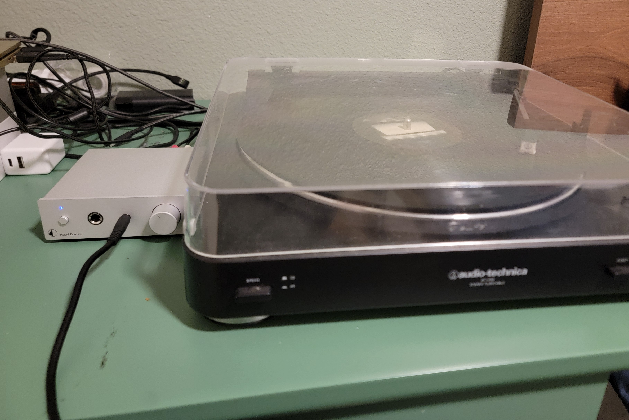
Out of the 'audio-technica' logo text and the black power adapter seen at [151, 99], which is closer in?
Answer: 'audio-technica' logo text
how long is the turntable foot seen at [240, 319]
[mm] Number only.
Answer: 39
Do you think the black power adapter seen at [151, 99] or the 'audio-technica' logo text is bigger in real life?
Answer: black power adapter
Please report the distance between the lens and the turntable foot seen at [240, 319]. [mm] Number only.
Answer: 335
